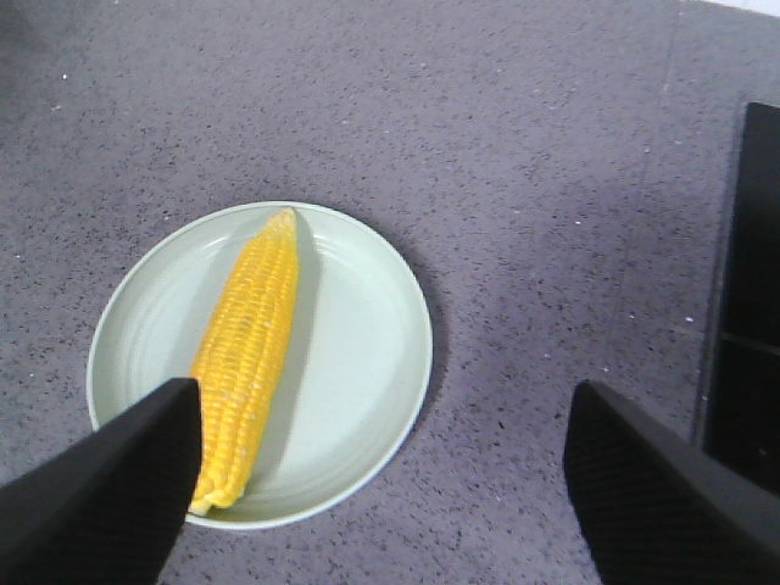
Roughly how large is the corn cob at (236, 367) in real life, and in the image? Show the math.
True size ≈ 18.0 cm
Edges: (195, 512), (282, 210)
Size in the image = √((282 - 195)² + (512 - 210)²) = 314 px
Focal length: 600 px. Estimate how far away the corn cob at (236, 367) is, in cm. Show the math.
Distance = focal length × true size / size in the image = 600 × 18.0 / 314 = 34.4 cm
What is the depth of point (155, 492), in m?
0.099
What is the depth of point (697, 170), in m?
0.433
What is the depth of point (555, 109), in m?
0.461
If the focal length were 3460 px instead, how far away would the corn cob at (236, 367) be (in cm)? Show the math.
Distance = focal length × true size / size in the image = 3460 × 18.0 / 314 = 198.3 cm
